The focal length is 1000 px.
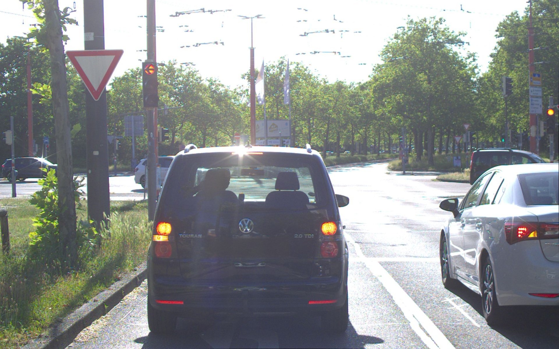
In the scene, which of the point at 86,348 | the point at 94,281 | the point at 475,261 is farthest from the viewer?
the point at 94,281

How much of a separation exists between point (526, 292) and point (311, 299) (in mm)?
1832

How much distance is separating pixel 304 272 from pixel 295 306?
28cm

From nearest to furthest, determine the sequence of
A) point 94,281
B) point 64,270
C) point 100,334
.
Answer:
point 100,334 → point 94,281 → point 64,270

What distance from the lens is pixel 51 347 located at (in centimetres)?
739

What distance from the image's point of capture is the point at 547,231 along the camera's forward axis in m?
8.22

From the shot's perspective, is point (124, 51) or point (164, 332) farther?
point (124, 51)

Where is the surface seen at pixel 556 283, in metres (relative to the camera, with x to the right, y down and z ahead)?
(2.27, 0.91, 8.11)

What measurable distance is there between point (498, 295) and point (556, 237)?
3.74ft

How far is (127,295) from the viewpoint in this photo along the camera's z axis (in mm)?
10488

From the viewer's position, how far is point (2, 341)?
757 centimetres

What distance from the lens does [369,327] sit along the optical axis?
9141mm

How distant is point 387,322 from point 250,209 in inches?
69.6

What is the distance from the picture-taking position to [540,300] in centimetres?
817

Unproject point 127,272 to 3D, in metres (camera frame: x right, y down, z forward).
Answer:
(-1.80, 1.21, 11.94)

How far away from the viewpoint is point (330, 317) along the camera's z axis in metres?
8.10

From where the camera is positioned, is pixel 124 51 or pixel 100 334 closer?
pixel 100 334

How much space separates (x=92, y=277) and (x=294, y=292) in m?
4.09

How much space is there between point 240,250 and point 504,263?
7.69ft

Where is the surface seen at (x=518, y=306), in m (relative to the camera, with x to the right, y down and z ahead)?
(2.03, 1.13, 8.41)

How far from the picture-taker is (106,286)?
10747mm

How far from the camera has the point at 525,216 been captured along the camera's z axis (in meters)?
8.54

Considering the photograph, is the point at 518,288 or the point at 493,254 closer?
the point at 518,288
